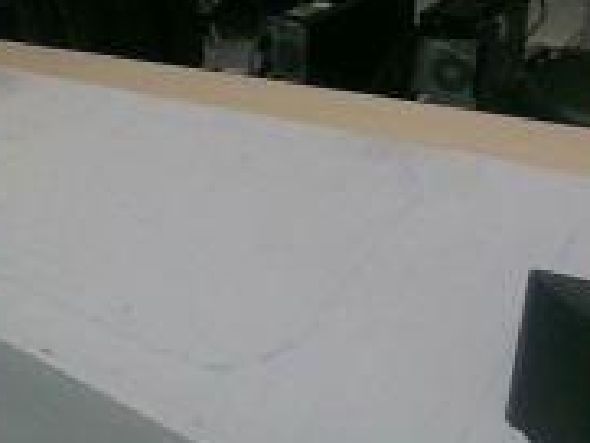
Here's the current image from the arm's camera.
(1) Is the point at (467, 102) or is the point at (86, 8) the farther one from the camera?
a. the point at (467, 102)
b. the point at (86, 8)
Solution: b
(2) Please determine how far apart the point at (92, 151) and the point at (86, 8) are.
a. 5.2ft
b. 2.8ft
c. 1.5ft
Solution: a
(3) The point at (190, 8) farther than the point at (92, 151) by?
a. 6.0ft
b. 8.5ft
c. 4.2ft
d. 12.1ft
Solution: a
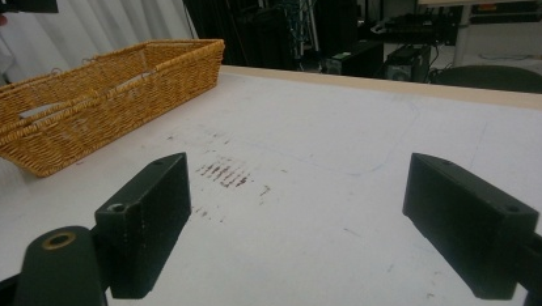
(4) Is the point at (313, 119) or is the point at (337, 177) the farther one from the camera?
a. the point at (337, 177)
b. the point at (313, 119)
Solution: b
(5) Please determine how far apart the point at (337, 177) and the point at (499, 160) are.
a. 0.5ft
b. 1.6ft
c. 2.9ft
d. 0.9ft
Solution: a
(6) The point at (456, 52) farther than the point at (413, 123) by?
a. 1.9ft
b. 1.0ft
c. 3.7ft
Solution: c
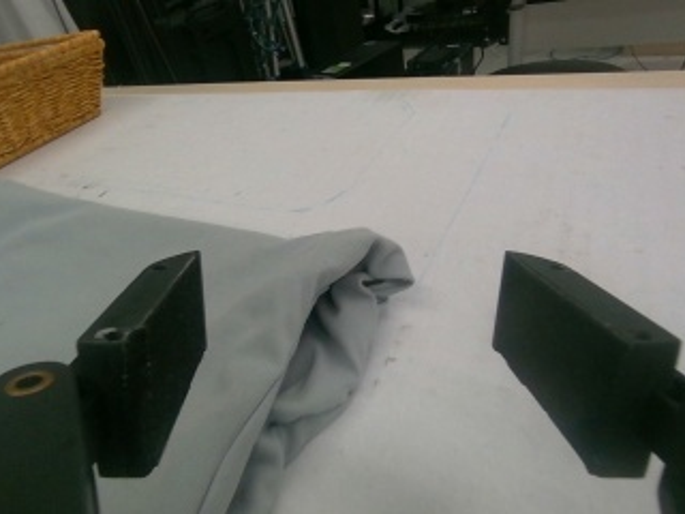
(7) Is the point at (3, 273) or is the point at (97, 99) the farther one from the camera?
a. the point at (97, 99)
b. the point at (3, 273)
Solution: a
(8) Please determine how far apart the point at (88, 444) and the point at (405, 41) are.
a. 38.8ft
b. 19.4ft
c. 77.9ft
d. 9.6ft
Solution: d
(9) The point at (405, 41) farther than the point at (225, 307) by?
a. 16.6ft
b. 8.2ft
c. 4.0ft
Solution: b
